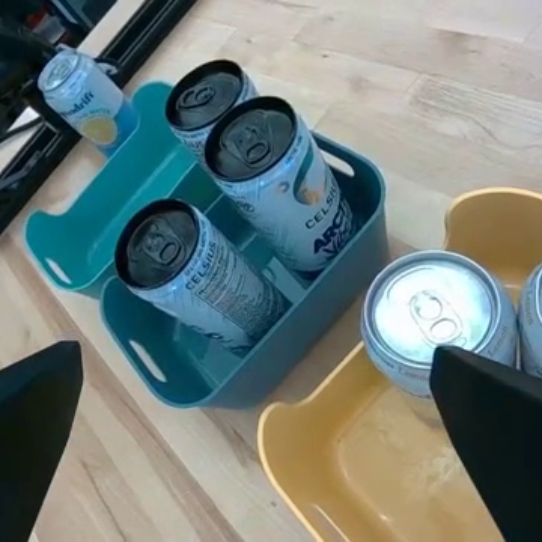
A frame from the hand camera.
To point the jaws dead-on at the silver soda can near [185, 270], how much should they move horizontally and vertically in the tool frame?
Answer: Left: 2.4 centimeters, down: 2.9 centimeters
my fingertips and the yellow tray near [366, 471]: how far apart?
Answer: 23.8 centimeters
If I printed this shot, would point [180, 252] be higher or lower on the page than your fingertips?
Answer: Higher
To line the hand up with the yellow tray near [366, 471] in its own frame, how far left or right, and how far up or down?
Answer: Right: 8.6 centimeters, down: 16.7 centimeters
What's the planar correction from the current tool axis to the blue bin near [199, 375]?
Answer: Left: 2.1 centimeters, down: 15.8 centimeters
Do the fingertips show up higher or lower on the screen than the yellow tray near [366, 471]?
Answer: Higher
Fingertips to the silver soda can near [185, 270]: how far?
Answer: 14.0 centimeters
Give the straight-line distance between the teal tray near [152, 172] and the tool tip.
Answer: 44.5 centimeters
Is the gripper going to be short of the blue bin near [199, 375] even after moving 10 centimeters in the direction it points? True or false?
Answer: True
